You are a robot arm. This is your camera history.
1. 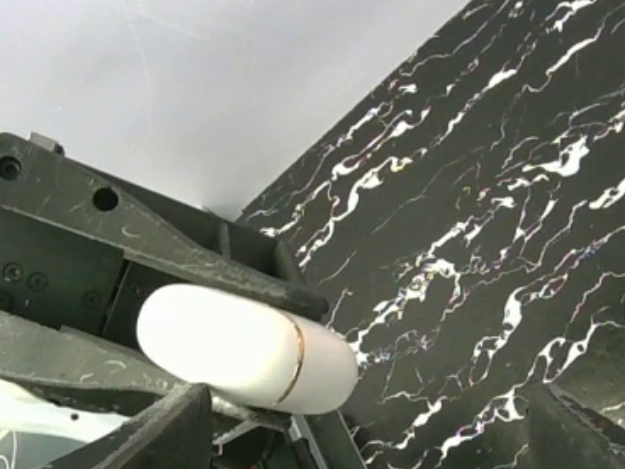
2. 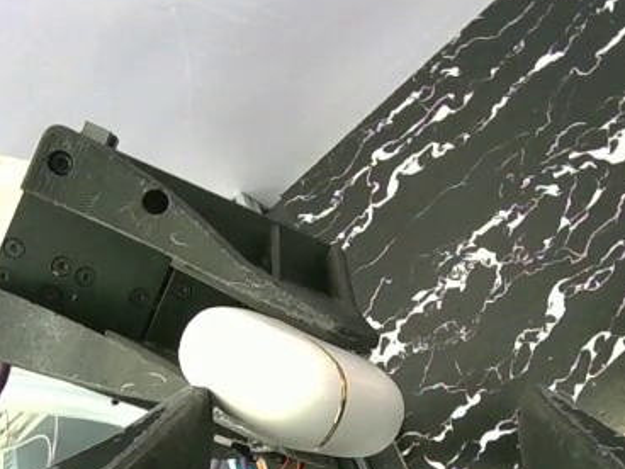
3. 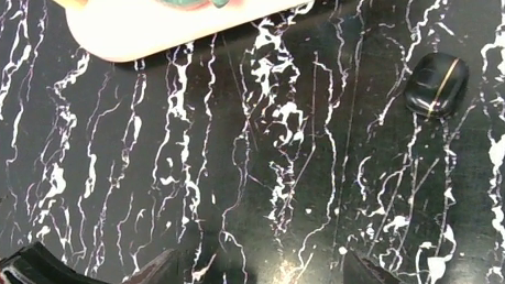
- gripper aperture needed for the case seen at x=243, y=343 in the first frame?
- approx. 2.3 cm
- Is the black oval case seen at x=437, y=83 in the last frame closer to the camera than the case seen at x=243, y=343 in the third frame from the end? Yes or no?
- no
